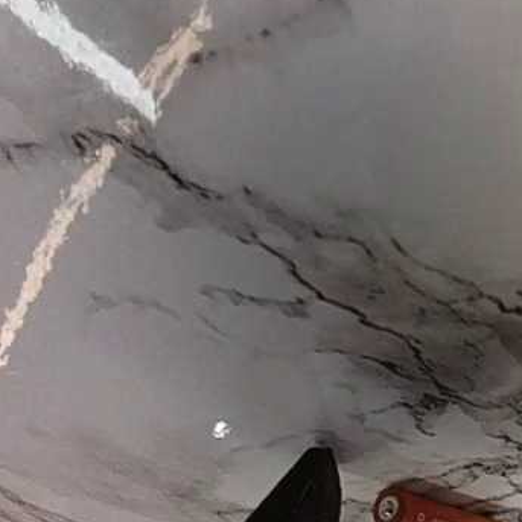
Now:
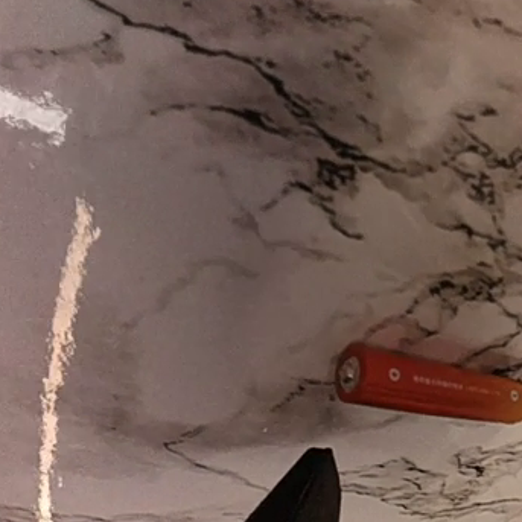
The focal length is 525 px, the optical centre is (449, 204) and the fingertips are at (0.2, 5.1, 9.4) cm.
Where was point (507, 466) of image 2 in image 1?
out of view
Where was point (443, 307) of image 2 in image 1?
[468, 475]
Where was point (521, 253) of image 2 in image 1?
out of view
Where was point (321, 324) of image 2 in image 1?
[379, 474]
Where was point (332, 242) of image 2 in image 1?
[412, 435]
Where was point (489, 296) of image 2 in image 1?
[503, 473]
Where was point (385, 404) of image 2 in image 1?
out of view
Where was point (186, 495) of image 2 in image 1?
out of view
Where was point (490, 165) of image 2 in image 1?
out of view
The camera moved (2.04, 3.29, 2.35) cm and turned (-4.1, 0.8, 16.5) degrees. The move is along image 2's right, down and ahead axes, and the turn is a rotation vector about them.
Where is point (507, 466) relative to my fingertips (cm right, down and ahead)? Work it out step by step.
Same point in image 1: out of view, so can't triangulate
Estimated depth ≈ 13.9 cm
Right of the camera ≈ 1.7 cm
Down from the camera ≈ 7.6 cm
From the fingertips = (right, down, depth) − fingertips = (1.7, 7.6, 13.9) − (0.2, 5.1, 9.4) = (1.5, 2.5, 4.5) cm
Would the fingertips close on that exact spot? no
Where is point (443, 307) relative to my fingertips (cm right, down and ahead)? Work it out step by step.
Same point in image 1: (468, 475)
Lens distortion: too large to triangulate
Estimated depth ≈ 9.1 cm
Right of the camera = (x − centre x) × depth ÷ focal length = (443 − 449) × 9.1 ÷ 525 = -0.1 cm
Down from the camera = (y − centre y) × depth ÷ focal length = (307 − 204) × 9.1 ÷ 525 = 1.8 cm
From the fingertips = (right, down, depth) − fingertips = (-0.1, 1.8, 9.1) − (0.2, 5.1, 9.4) = (-0.3, -3.3, -0.3) cm
Would the fingertips close on that exact spot? no
